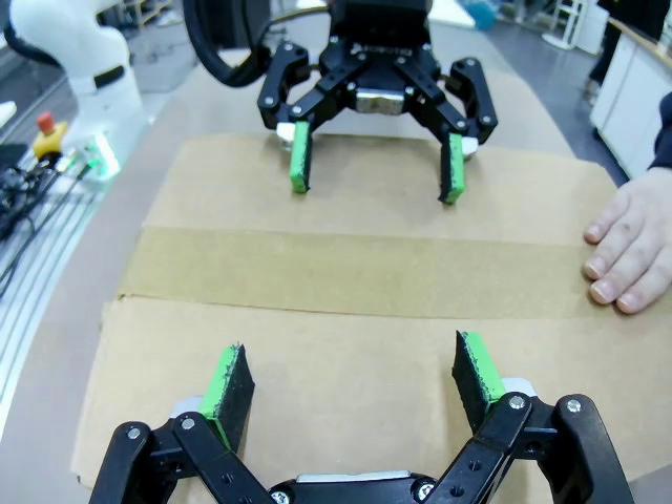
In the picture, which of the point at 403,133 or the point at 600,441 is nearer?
the point at 600,441

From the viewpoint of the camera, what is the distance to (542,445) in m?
0.09

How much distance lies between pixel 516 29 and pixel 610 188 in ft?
13.79

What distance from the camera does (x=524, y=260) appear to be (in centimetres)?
19.0

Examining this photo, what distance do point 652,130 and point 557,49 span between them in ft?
7.24

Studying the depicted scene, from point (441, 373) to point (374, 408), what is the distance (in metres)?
0.03

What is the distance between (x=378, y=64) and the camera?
0.23 metres

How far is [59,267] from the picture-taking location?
18.42 inches

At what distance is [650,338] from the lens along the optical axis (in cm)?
15.6

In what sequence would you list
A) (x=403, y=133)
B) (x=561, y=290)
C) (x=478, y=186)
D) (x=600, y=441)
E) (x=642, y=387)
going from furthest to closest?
(x=403, y=133) → (x=478, y=186) → (x=561, y=290) → (x=642, y=387) → (x=600, y=441)

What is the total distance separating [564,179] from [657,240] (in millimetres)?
95

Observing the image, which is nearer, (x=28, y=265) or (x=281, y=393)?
(x=281, y=393)

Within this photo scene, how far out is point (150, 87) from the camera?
80.67 inches

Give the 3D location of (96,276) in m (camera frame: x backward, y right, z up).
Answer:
(-0.309, -0.225, -0.016)

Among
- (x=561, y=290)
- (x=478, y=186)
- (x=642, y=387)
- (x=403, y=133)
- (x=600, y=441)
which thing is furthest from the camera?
(x=403, y=133)

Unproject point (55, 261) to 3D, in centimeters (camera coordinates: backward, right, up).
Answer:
(-47.3, -43.0, -0.3)

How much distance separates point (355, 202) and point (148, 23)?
3.90m

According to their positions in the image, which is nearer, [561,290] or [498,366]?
[498,366]

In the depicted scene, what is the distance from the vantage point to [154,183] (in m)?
0.39

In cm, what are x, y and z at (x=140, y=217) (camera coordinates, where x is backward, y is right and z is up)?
(-35.5, -20.1, 4.3)

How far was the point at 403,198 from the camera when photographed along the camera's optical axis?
216 mm

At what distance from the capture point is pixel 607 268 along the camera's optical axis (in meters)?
0.19

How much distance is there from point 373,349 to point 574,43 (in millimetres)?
4425
